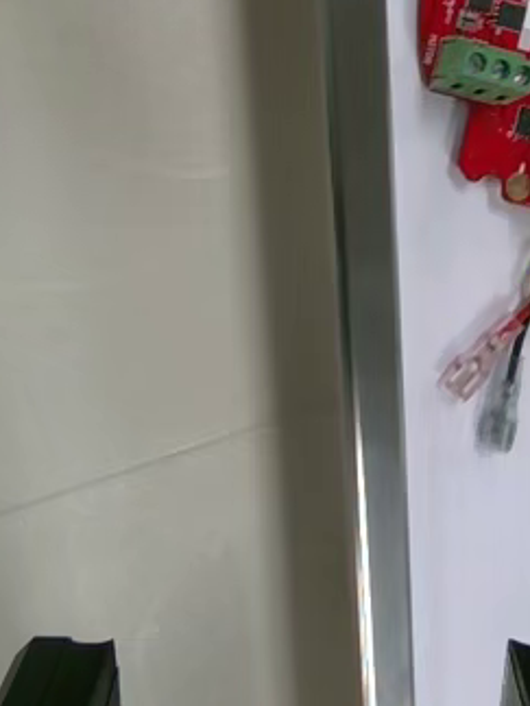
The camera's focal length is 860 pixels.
Of the pair the spot at pixel column 169, row 646 and the spot at pixel column 384, row 155, the one farther out is the spot at pixel column 169, row 646.
In camera coordinates, the spot at pixel column 483, row 439 has a depth of 8.1 inches.
Seen from the camera, the spot at pixel column 7, row 11 lies at a depth of 5.5 inches.
The scene depth at the spot at pixel column 1, row 443 is 6.5 inches.
